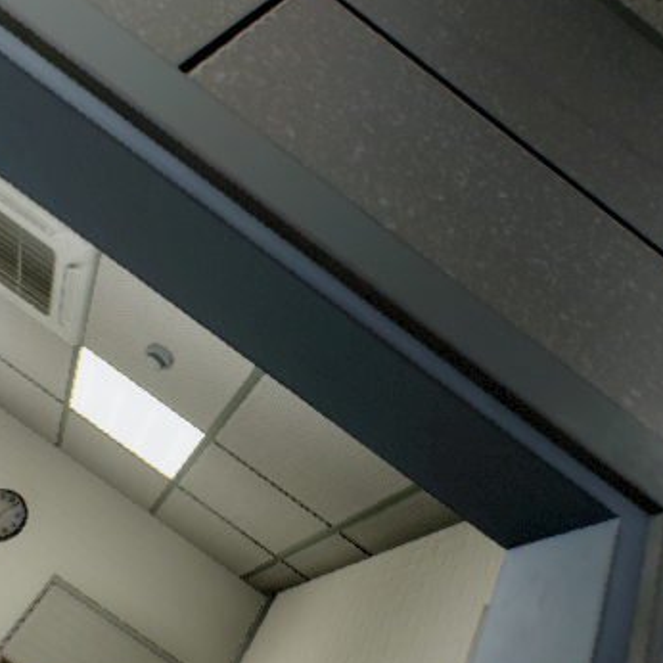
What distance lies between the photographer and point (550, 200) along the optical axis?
1.02 meters

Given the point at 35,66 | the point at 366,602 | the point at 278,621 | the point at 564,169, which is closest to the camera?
the point at 35,66

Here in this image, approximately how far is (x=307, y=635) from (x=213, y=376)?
193 cm

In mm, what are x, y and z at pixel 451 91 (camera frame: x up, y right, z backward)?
(387, 190, -1057)

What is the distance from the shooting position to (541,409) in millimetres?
731

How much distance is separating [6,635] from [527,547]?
4.90m

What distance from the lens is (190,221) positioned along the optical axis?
719mm

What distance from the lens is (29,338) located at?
398 centimetres

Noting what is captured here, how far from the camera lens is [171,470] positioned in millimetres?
4394

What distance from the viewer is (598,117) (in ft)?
4.06

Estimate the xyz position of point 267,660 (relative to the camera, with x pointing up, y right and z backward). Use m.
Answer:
(-2.39, -0.47, -4.23)

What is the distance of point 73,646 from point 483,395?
495 centimetres

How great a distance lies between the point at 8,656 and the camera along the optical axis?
4.24 metres

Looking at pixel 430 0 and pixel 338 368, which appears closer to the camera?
pixel 338 368

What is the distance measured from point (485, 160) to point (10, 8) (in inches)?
26.7

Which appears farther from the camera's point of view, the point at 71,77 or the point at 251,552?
the point at 251,552

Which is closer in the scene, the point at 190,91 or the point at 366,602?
the point at 190,91

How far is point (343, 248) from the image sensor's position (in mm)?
721

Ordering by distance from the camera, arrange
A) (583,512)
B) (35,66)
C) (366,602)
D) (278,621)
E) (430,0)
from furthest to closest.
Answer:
(278,621)
(366,602)
(430,0)
(583,512)
(35,66)

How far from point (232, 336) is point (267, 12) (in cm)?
49

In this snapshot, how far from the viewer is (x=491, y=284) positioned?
0.86 meters

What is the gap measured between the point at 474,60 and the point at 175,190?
687 mm

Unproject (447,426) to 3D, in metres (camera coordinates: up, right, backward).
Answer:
(-0.12, 0.14, -0.76)
